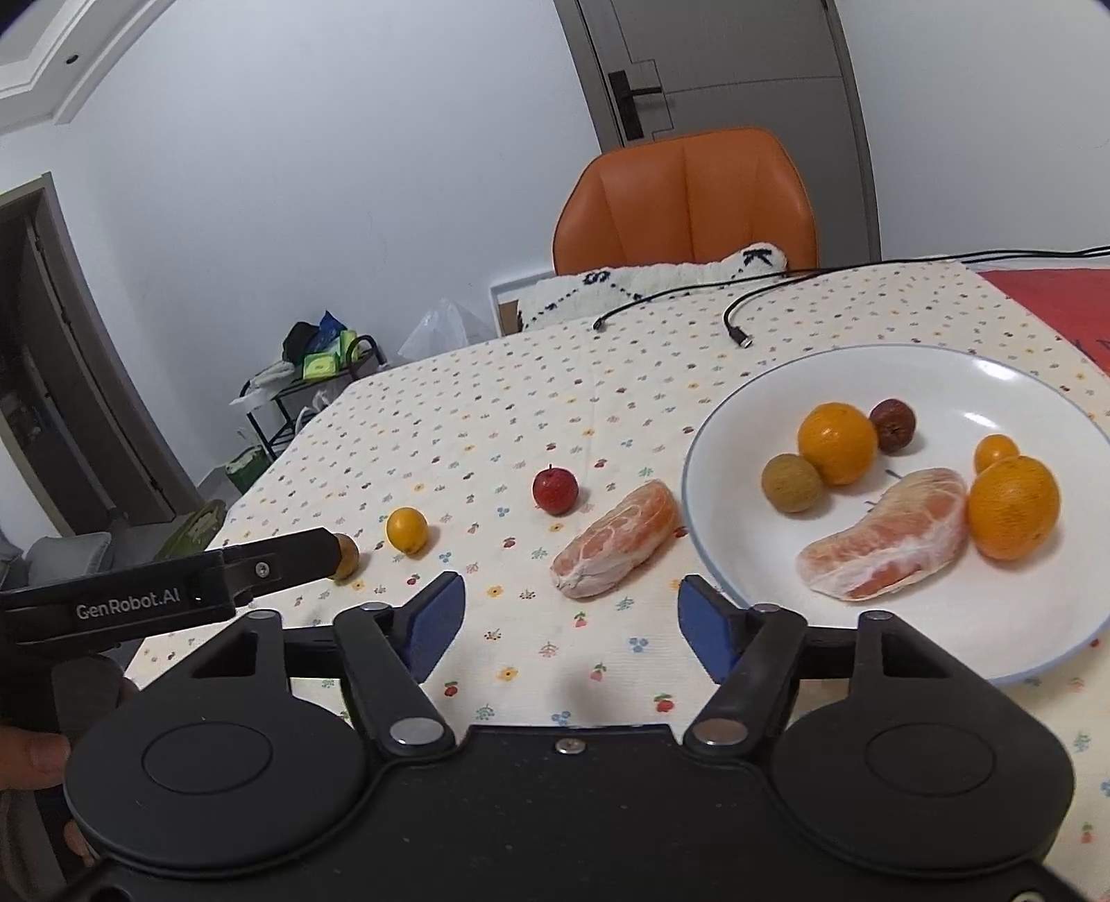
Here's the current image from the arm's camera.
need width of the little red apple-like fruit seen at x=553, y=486 I'd estimate 0.9 in.
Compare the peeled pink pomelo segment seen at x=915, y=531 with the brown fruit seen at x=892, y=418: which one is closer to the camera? The nearer one is the peeled pink pomelo segment.
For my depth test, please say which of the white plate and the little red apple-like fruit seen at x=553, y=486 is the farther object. The little red apple-like fruit is more distant.
